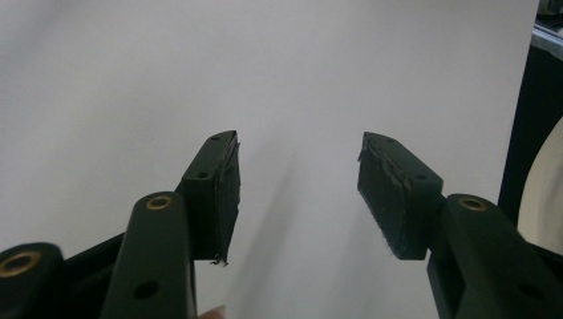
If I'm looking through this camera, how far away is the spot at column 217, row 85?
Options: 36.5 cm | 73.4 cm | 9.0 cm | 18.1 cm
18.1 cm

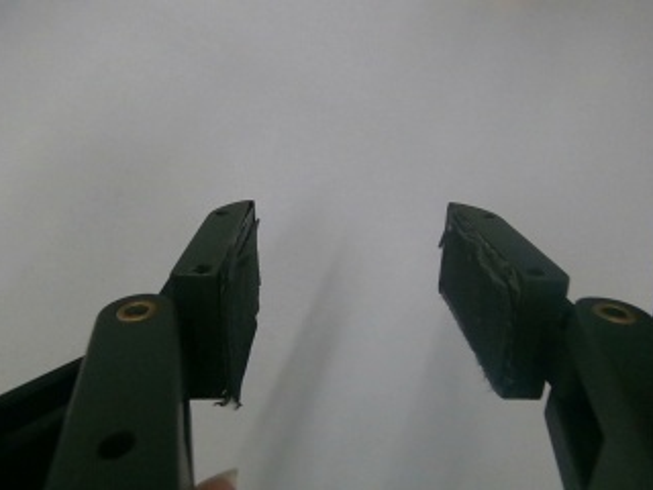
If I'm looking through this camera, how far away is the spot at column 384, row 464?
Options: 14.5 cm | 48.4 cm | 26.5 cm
14.5 cm

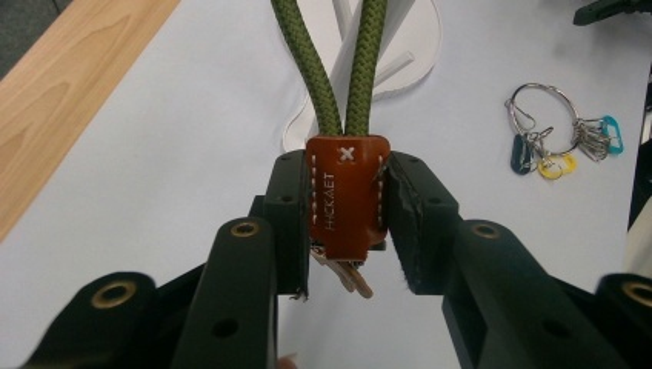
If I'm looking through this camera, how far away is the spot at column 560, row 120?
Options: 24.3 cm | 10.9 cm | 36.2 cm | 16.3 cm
36.2 cm

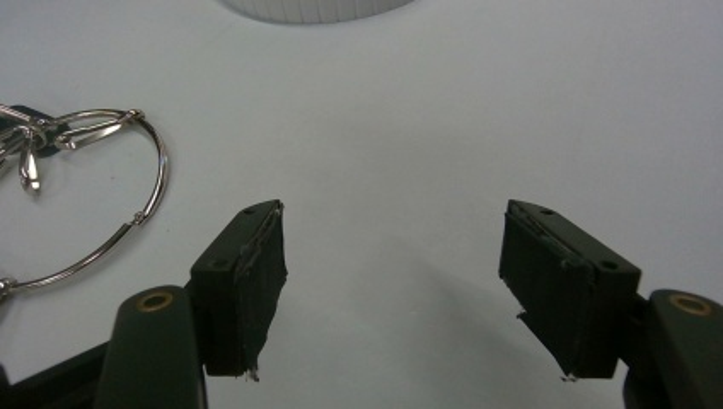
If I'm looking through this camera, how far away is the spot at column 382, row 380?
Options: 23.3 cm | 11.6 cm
11.6 cm

